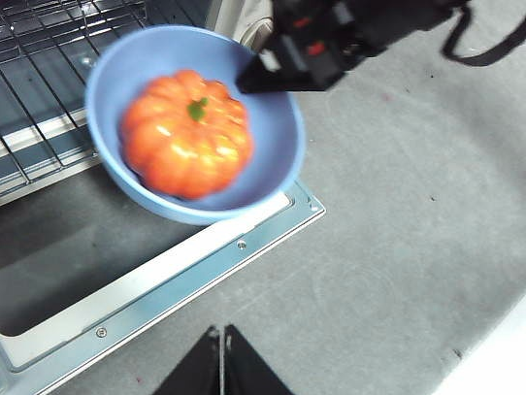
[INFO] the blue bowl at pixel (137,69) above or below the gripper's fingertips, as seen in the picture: Above
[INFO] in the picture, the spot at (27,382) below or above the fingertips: Below
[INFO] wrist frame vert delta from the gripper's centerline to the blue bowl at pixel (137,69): Up 7.0 centimetres
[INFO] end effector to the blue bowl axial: 22.4 centimetres
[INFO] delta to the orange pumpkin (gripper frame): Left 2.5 centimetres, up 3.3 centimetres, forward 18.5 centimetres
